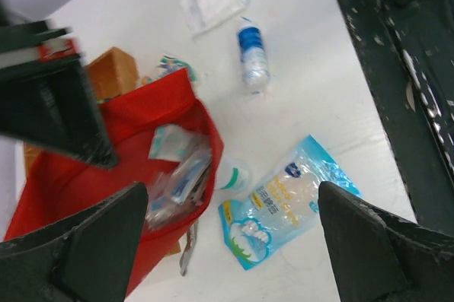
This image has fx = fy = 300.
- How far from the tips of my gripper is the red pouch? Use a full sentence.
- Measured at the fingertips, my distance to the red pouch is 131 millimetres.
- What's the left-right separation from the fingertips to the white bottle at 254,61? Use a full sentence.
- The lateral offset of the white bottle at 254,61 from the gripper fingertips is 29 millimetres to the right.
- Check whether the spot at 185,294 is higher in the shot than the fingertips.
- No.
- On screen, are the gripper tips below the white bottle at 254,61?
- Yes.
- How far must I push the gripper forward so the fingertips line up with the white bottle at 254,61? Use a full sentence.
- In the pointing direction, the distance still to close between the jaws and the white bottle at 254,61 is 257 millimetres.
